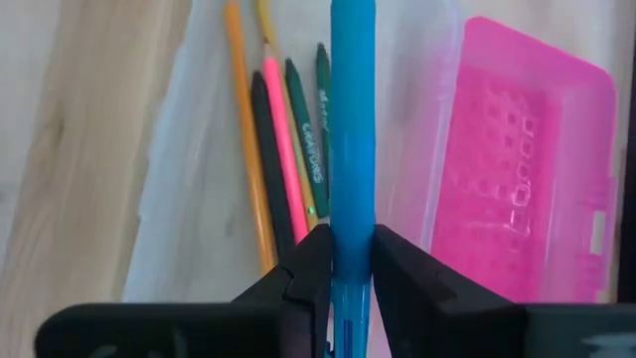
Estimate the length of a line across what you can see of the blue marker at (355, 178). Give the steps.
True size ≈ 1.3 cm
Edge pixels: (330, 178), (375, 178)
Size in the image = 375 - 330 = 45 px
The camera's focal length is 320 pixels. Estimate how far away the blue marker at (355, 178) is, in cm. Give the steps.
Depth = focal length × true size / size in the image = 320 × 1.3 / 45 = 9.2 cm
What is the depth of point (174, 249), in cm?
16.1
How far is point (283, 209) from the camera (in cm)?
16.7
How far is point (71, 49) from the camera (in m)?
0.151
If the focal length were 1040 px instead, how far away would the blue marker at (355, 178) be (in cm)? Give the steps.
Depth = focal length × true size / size in the image = 1040 × 1.3 / 45 = 30.0 cm
